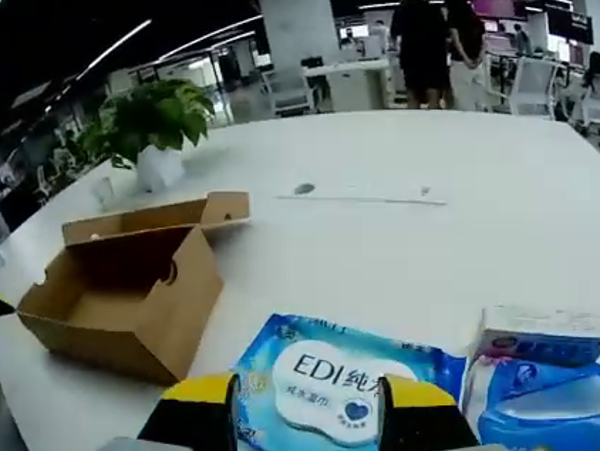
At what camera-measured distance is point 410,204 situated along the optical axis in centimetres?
43.3

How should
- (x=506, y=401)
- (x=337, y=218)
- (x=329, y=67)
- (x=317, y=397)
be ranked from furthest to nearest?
(x=329, y=67), (x=337, y=218), (x=317, y=397), (x=506, y=401)

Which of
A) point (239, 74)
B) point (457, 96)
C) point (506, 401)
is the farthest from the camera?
point (239, 74)

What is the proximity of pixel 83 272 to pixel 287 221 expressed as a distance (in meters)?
0.363

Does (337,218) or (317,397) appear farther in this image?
(337,218)

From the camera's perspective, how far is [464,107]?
7.462 feet

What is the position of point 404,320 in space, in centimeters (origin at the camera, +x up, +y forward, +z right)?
(-9.1, 26.5, 9.9)

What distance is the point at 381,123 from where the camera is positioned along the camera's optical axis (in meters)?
0.820

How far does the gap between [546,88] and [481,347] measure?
2640 mm

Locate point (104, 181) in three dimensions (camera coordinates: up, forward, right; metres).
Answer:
(0.133, 0.741, -0.572)

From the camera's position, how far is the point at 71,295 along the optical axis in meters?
0.384

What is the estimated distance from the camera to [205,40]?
16.019 ft

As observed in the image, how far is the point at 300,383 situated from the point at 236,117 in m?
5.087

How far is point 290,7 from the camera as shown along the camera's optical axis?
438.4 cm

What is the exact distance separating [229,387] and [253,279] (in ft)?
0.910

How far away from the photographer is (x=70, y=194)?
1161 millimetres

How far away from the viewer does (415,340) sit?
243 mm

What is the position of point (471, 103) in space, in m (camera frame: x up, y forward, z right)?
(1.096, 2.187, 1.497)

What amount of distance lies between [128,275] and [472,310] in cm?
44.7

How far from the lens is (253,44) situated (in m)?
5.005

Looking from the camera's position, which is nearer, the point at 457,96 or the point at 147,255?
the point at 147,255

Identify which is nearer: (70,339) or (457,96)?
(70,339)

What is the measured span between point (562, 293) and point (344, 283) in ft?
0.825
